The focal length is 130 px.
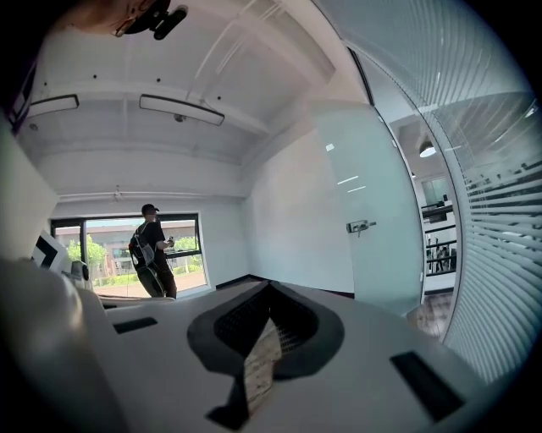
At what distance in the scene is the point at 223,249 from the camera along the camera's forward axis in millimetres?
2818

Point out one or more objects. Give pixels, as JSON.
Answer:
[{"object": "glass door", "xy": [373, 211]}]

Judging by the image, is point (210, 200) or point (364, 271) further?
point (210, 200)

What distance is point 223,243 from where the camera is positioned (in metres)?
2.85

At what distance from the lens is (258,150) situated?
2718 millimetres

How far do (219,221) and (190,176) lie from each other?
120.9cm

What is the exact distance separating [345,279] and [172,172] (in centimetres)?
359.7

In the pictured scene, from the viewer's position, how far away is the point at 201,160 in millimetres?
2660

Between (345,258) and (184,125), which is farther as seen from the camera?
(184,125)

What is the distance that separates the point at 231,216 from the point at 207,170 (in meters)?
1.24

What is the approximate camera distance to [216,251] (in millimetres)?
2717

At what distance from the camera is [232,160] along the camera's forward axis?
123.86 inches

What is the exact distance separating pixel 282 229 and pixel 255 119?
230.3 cm

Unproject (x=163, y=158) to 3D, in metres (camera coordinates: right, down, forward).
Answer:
(-2.249, -1.268, 2.090)

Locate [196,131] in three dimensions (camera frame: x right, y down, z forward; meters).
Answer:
(-1.506, -1.786, 2.109)

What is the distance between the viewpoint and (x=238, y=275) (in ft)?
9.55

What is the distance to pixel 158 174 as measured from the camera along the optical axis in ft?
6.56

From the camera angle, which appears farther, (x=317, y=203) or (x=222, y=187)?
(x=222, y=187)
